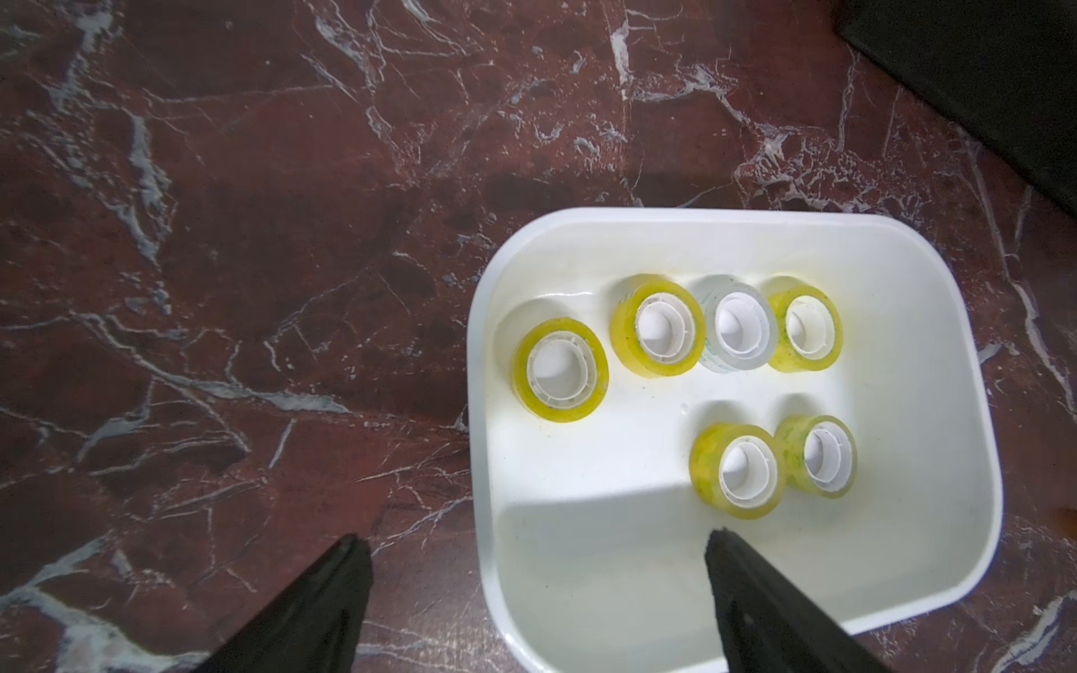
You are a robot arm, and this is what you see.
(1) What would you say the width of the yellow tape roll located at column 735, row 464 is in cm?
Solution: roughly 5.1 cm
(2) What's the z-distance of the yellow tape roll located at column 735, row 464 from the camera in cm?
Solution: roughly 21.4 cm
